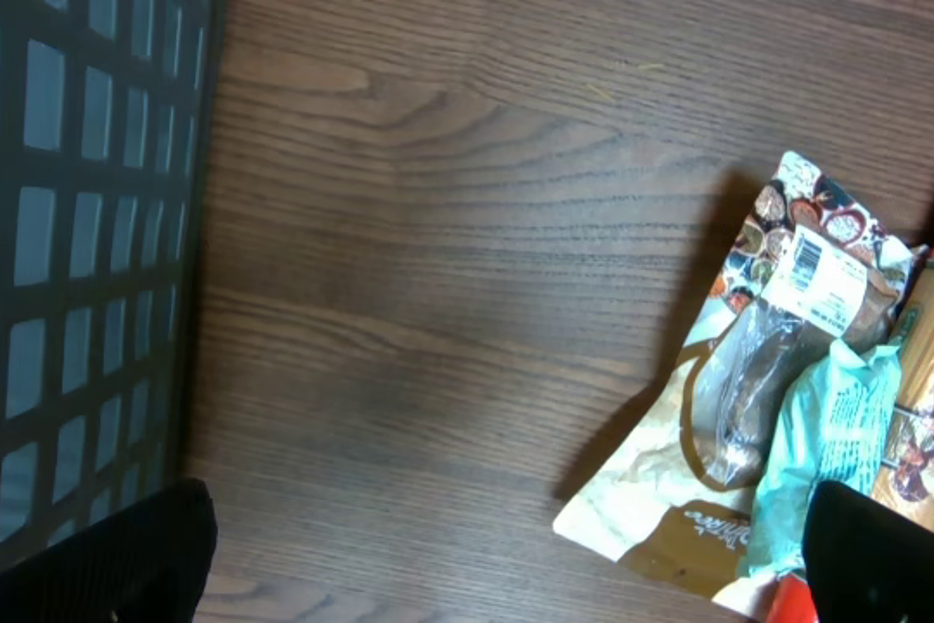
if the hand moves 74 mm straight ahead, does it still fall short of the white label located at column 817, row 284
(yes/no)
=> yes
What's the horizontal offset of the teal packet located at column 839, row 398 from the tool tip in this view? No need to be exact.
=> 159 mm right
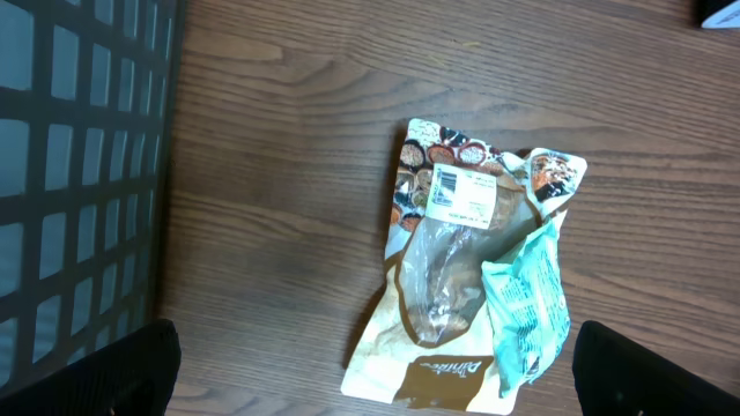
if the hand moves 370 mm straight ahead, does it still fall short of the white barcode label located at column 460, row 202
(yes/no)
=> no
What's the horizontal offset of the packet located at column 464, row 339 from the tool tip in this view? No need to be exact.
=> 73 mm right
